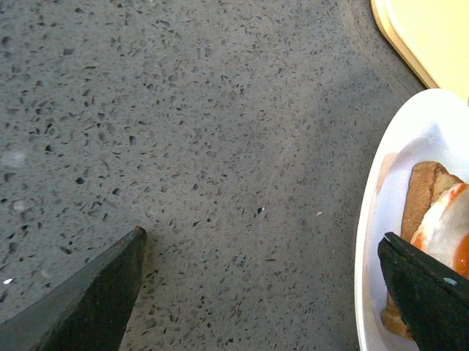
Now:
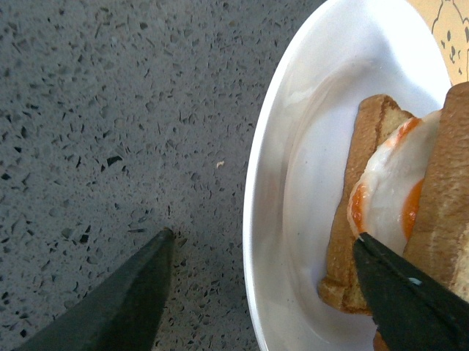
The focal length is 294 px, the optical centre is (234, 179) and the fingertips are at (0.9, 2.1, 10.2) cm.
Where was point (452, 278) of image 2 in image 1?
out of view
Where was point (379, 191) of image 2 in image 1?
[434, 240]
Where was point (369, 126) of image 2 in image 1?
[423, 186]
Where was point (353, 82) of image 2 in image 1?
[413, 150]
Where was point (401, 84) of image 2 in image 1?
[450, 154]
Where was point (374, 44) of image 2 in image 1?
[433, 125]
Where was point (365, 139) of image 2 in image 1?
[420, 196]
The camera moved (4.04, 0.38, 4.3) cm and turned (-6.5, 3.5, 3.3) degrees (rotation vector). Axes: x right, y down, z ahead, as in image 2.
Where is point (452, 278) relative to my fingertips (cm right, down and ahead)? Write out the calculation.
Same point in image 1: out of view, so can't triangulate
Depth ≈ 10.4 cm
Right of the camera = (x − centre x) × depth / focal length = (452 − 234) × 10.4 / 294 = 7.7 cm
Down from the camera = (y − centre y) × depth / focal length = (278 − 179) × 10.4 / 294 = 3.5 cm
Offset = (right, down, depth) − fingertips = (7.7, 3.5, 10.4) − (0.9, 2.1, 10.2) = (6.8, 1.4, 0.2) cm
Between the fingers? no
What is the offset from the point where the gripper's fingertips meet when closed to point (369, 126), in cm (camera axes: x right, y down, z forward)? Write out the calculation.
Same point in image 1: (423, 186)
Lens distortion: small
Without the rotation = (423, 186) rotated by (6.5, -3.5, -3.3) degrees = (399, 143)
Shift in x = 399 − 369 = 30 px
Pixels from centre = 399 − 234 = 165 px
Depth = (focal length × move right − pixels from centre × move ahead) / shift = (294 × 4.04 − 165 × 4.3) / 30 = (1187.76 − 709.5) / 30 = 478.26 / 30 = 15.9 cm
Right of the camera = (x − centre x) × depth / focal length = (369 − 234) × 15.9 / 294 = 7.3 cm
Down from the camera = (y − centre y) × depth / focal length = (126 − 179) × 15.9 / 294 = -2.9 cm
Offset = (right, down, depth) − fingertips = (7.3, -2.9, 15.9) − (0.9, 2.1, 10.2) = (6.4, -5.0, 5.7) cm
Between the fingers? no
